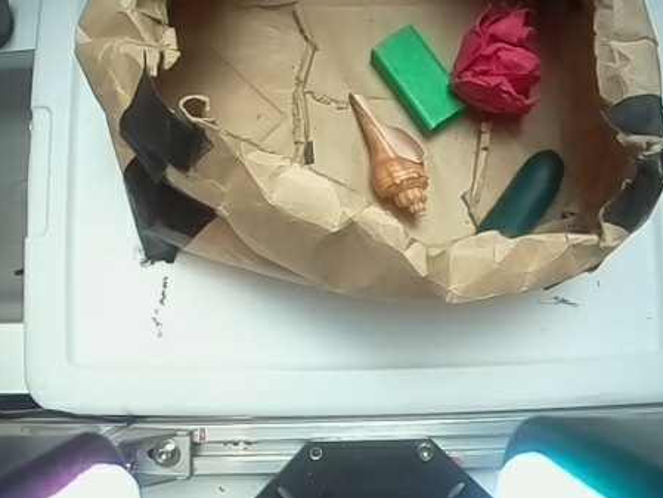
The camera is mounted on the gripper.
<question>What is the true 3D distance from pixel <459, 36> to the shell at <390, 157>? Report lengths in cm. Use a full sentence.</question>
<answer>In the real scene, pixel <459, 36> and the shell at <390, 157> are separated by 9.8 centimetres, point to point.</answer>
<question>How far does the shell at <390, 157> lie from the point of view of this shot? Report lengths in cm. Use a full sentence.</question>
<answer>The shell at <390, 157> lies at roughly 27.9 centimetres from the camera.</answer>
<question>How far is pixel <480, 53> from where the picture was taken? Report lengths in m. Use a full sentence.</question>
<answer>The camera is separated from pixel <480, 53> by 0.274 metres.</answer>
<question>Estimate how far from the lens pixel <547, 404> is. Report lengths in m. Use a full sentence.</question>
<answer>In this image, the depth of pixel <547, 404> is roughly 0.275 metres.</answer>
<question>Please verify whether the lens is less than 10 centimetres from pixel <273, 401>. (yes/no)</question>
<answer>No</answer>
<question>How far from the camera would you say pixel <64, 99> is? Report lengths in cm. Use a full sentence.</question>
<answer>Relative to the camera, pixel <64, 99> sits at a depth of 29.0 centimetres.</answer>
